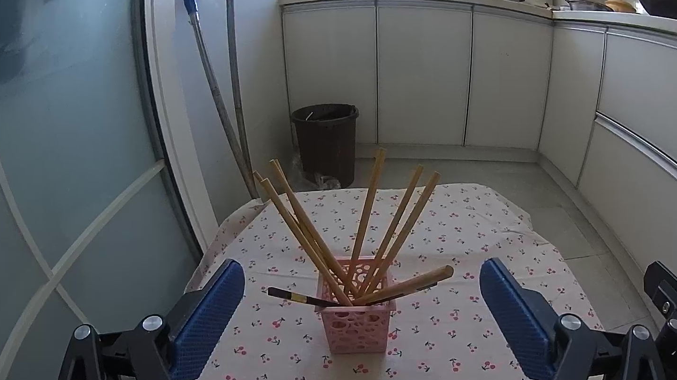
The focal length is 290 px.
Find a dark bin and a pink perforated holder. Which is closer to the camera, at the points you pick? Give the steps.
Dark bin: pixel (325, 128), depth ≈ 99.8 cm
Pink perforated holder: pixel (359, 327), depth ≈ 27.3 cm
Comparison: 27.3 < 99.8
Closer: pink perforated holder
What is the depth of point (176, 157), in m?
0.386
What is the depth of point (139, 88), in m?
0.306
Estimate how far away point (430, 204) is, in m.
0.571
